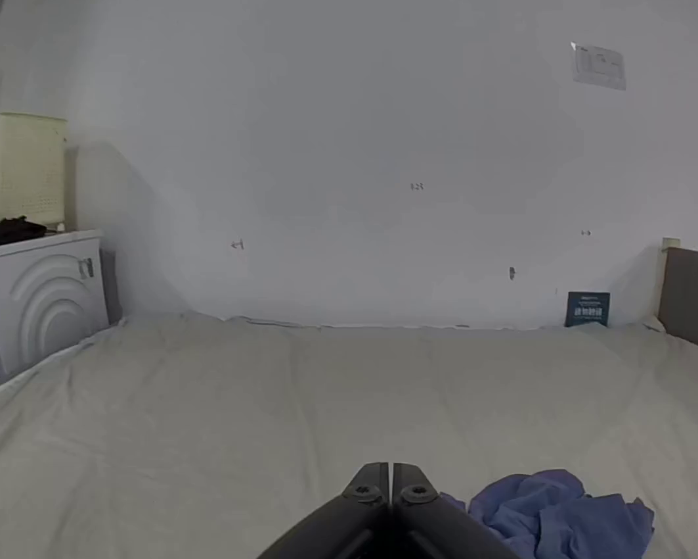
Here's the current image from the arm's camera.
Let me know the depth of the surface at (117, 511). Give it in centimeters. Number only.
37.5
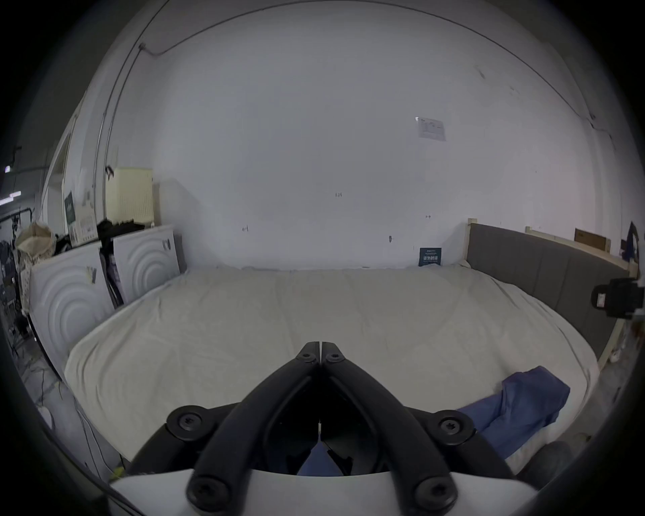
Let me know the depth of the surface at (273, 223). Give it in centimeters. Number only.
121.4
